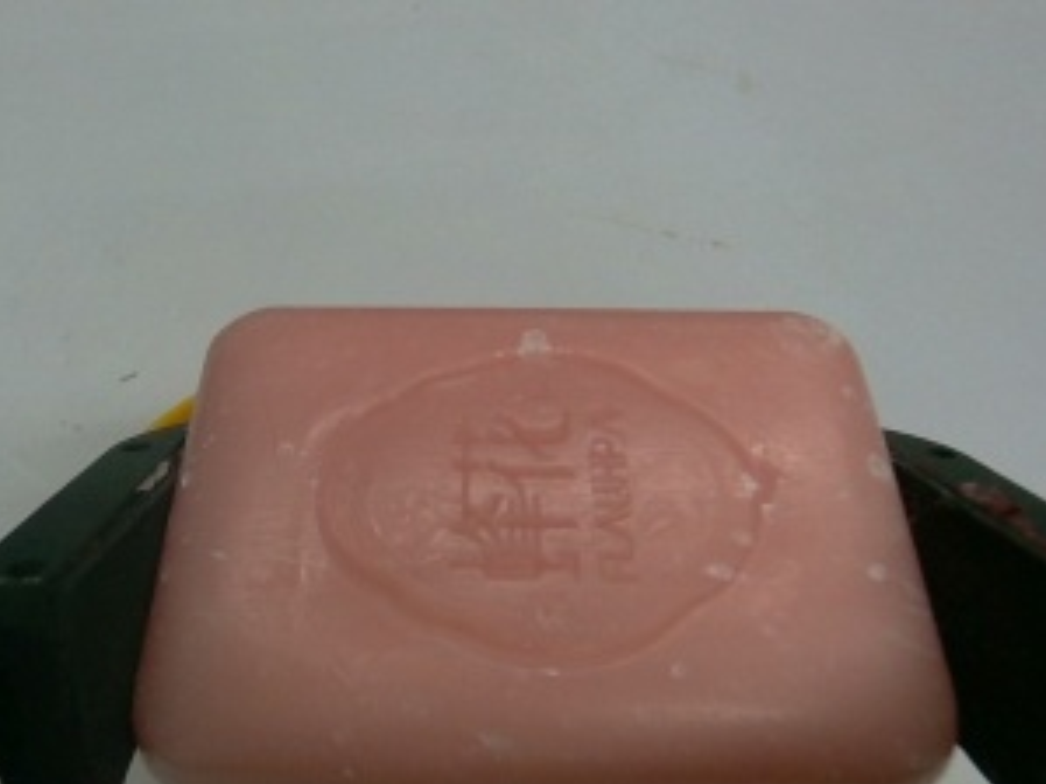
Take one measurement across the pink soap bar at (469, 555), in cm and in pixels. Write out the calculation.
Physical size ≈ 7.3 cm
Edge pixels: (164, 551), (913, 562)
Size in the image = √((913 − 164)² + (562 − 551)²) = 749 px
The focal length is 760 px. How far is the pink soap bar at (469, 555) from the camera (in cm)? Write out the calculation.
Distance from the camera = focal length × physical size / size in the image = 760 × 7.3 / 749 = 7.4 cm
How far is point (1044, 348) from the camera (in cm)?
20.4
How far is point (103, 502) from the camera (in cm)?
7.5
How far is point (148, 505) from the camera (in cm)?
7.6
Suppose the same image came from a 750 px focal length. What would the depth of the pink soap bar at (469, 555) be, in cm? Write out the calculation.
Distance from the camera = focal length × physical size / size in the image = 750 × 7.3 / 749 = 7.3 cm
